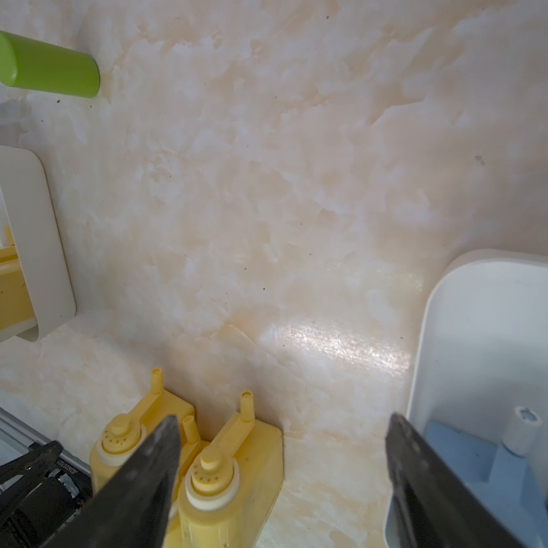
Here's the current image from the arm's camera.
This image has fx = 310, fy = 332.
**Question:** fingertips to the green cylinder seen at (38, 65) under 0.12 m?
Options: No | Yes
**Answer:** No

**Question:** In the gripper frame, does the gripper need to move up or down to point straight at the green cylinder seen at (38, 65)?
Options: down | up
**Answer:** up

